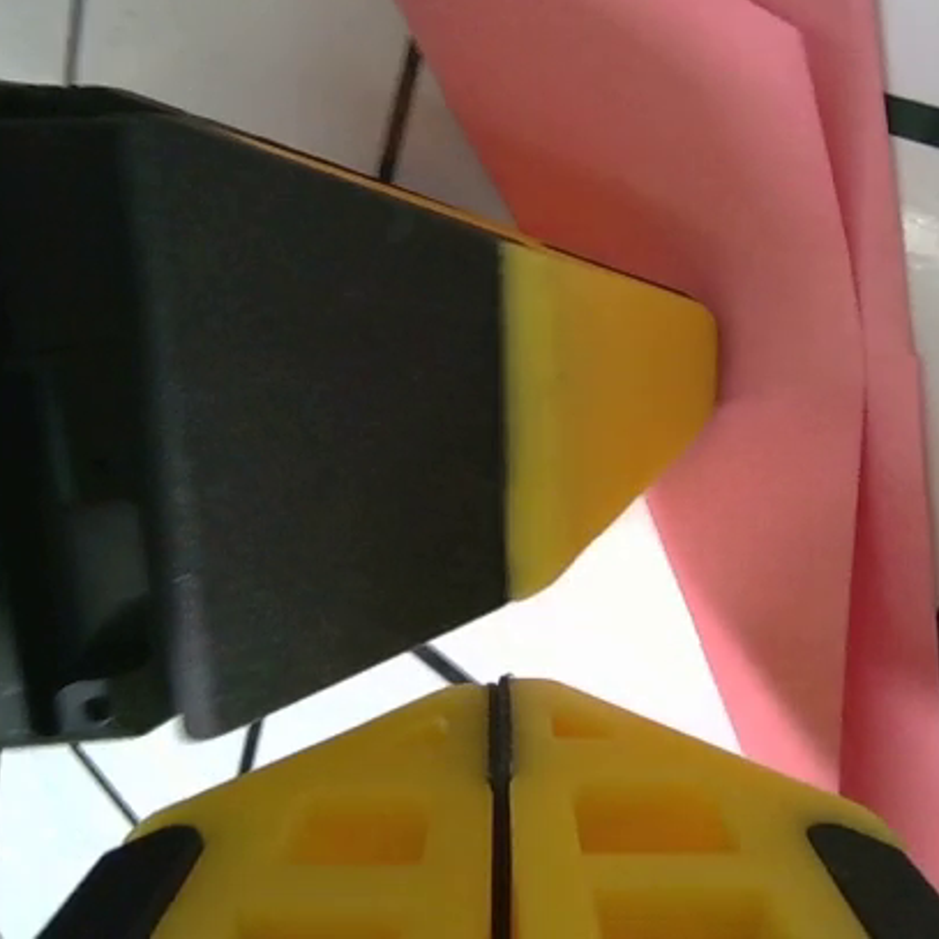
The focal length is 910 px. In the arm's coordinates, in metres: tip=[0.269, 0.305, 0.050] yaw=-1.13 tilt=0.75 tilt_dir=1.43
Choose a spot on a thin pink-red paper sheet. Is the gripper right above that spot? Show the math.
Thin pink-red paper sheet: at (637, 5)
Going straight down, the gripper lands at: (677, 627)
Gap right in the image ≈ -0.003 m
Gap up in the image ≈ 0.082 m
Image right, in the arm's axes = (cos(yaw), sin(yaw)) = (cos(-1.13), sin(-1.13)) = (0.427, -0.904)
Image up, in the arm's axes = (-sin(yaw), cos(yaw)) = (0.904, 0.427)
Move = gap right × image right + gap up × image up = -0.003 × (0.427, -0.904) + 0.082 × (0.904, 0.427) = (0.073, 0.038) m
New position = tip + move = (0.269, 0.305) + (0.073, 0.038) = (0.342, 0.343) m
Distance to move = √(0.073² + 0.038²) = 0.082 m
Lined up (within 0.02 m)? 0.082 ≥ 0.02, so no
